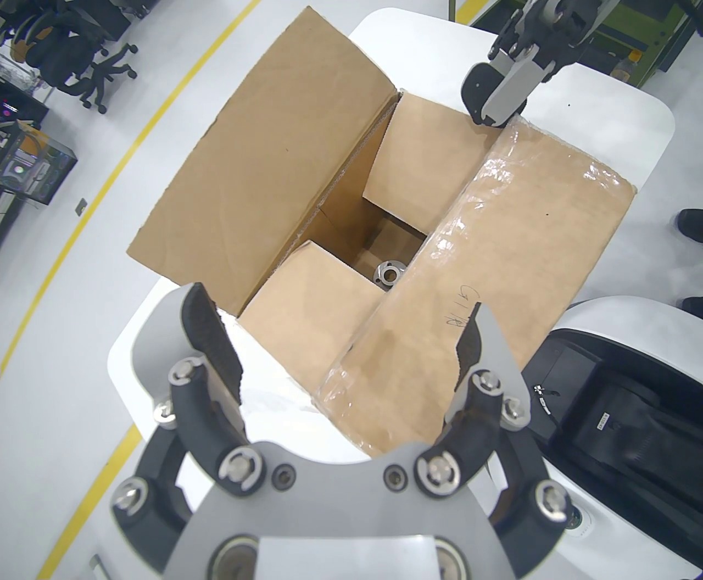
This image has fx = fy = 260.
the spot at pixel (x=85, y=145) distance to camera - 195.7 centimetres
range to the spot at pixel (x=592, y=512) - 44.4 centimetres
the spot at pixel (x=482, y=427) distance from viewpoint - 7.0 centimetres
sensor-to-spot at pixel (x=380, y=143) distance - 30.4 centimetres
farther from camera (the spot at pixel (x=313, y=90) vs the spot at pixel (x=232, y=408)) - the spot at pixel (x=313, y=90)
distance from camera to the spot at pixel (x=468, y=535) - 4.9 centimetres
